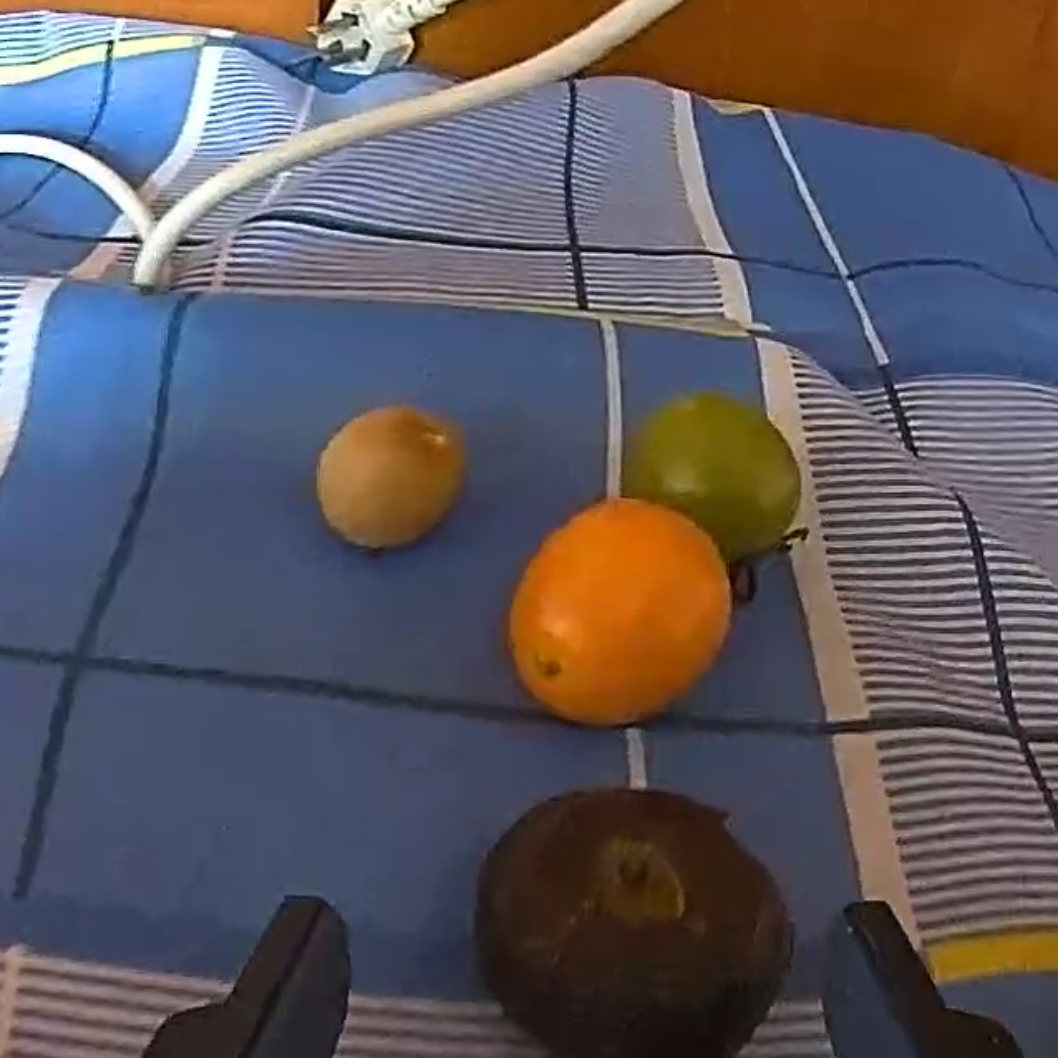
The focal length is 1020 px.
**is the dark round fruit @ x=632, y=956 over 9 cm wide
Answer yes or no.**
no

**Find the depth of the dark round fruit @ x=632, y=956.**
about 125 mm

